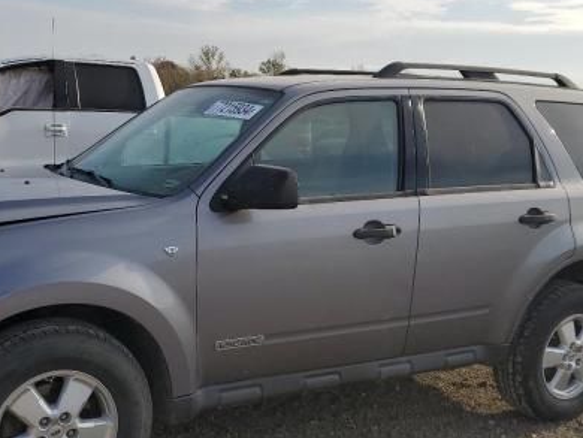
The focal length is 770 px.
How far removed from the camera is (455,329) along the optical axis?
4.02 meters

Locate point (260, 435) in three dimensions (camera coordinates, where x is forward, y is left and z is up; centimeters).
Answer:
(403, 16, -113)

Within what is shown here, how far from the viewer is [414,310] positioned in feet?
12.6

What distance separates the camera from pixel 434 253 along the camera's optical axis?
384cm

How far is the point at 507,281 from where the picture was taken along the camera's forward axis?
161 inches

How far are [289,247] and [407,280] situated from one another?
70cm

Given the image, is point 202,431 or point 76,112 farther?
point 76,112

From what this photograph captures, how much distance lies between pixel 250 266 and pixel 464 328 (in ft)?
4.38

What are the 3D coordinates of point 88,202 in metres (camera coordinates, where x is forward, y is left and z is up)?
(3.12, 0.83, 0.07)

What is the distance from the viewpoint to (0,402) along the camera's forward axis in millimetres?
2790

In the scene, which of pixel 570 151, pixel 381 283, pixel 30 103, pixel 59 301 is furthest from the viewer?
pixel 30 103

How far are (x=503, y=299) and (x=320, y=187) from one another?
3.97ft

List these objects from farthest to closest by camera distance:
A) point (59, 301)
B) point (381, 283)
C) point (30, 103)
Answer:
point (30, 103), point (381, 283), point (59, 301)

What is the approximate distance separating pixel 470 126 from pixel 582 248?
0.93 metres

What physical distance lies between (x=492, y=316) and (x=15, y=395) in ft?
7.99

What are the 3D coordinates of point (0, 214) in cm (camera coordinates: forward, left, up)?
(290, 113, 2)

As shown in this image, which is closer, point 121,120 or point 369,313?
point 369,313

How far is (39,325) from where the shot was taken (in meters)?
2.90

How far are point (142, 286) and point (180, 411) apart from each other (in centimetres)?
61

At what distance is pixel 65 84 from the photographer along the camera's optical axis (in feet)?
25.2

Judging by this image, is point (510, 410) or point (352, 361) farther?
point (510, 410)

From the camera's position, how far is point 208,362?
332cm

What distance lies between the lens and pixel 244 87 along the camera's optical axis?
12.8 feet
